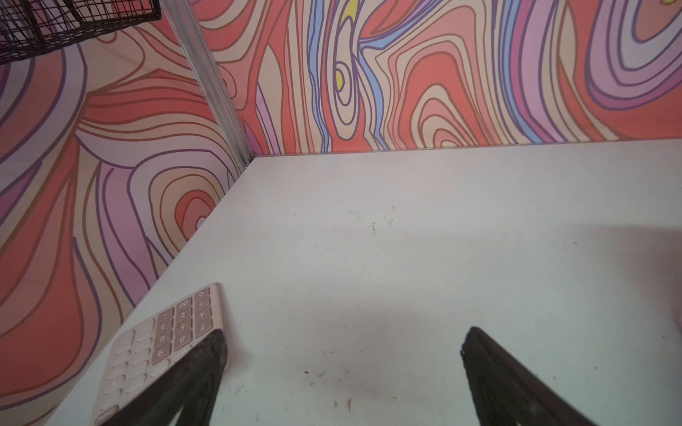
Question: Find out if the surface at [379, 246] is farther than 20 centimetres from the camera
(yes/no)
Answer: yes

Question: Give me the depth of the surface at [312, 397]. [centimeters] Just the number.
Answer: 21.9

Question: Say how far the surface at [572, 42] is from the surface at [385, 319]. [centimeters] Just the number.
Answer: 49.2

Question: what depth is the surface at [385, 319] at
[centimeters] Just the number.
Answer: 25.8

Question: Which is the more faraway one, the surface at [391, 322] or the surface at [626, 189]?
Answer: surface at [626, 189]

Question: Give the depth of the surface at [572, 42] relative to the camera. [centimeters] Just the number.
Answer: 37.6

